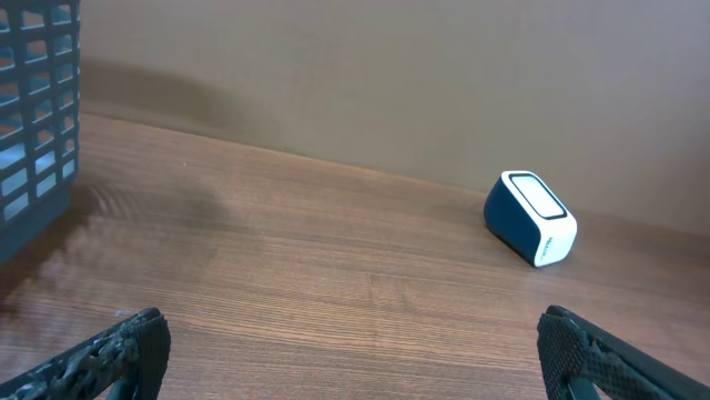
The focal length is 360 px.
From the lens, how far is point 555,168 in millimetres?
653

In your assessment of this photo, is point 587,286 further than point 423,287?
Yes

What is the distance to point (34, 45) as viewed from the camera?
10.58 inches

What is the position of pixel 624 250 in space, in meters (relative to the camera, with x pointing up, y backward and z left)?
(-0.083, -0.593, -0.445)

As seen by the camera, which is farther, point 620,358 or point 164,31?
point 164,31

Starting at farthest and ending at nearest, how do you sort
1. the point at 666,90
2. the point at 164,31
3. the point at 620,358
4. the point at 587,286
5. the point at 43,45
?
1. the point at 666,90
2. the point at 164,31
3. the point at 587,286
4. the point at 43,45
5. the point at 620,358

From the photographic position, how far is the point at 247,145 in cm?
60.4

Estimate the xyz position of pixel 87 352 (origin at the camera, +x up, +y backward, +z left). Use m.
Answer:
(-0.028, -0.066, 0.050)

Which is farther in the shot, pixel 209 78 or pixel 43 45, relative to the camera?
pixel 209 78

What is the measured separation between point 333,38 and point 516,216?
367 mm

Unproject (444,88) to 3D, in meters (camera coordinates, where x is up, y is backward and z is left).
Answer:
(0.180, -0.575, -0.141)

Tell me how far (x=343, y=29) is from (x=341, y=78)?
70 millimetres

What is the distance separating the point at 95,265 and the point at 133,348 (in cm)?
29.7

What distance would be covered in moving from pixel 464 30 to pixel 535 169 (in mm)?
283

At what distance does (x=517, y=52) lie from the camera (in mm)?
550

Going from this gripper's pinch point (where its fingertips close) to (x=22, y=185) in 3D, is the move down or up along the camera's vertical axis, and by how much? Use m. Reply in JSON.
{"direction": "up", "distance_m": 0.046}

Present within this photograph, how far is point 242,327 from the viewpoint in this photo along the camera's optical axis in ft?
0.960

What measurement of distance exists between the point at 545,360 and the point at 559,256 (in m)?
0.464

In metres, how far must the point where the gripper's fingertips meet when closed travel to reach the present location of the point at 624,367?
0.059

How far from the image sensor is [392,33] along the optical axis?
20.95 inches

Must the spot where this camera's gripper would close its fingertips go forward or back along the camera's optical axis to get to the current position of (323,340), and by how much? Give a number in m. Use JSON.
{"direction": "forward", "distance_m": 0.205}

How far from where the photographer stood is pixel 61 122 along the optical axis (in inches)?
12.23

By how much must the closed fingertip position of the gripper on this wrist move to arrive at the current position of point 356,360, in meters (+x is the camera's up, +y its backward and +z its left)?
(-0.096, -0.196, -0.001)

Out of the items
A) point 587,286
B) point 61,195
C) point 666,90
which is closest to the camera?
point 61,195

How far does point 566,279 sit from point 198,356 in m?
0.449

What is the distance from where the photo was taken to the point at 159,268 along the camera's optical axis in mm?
326

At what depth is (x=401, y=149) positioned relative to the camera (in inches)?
24.63
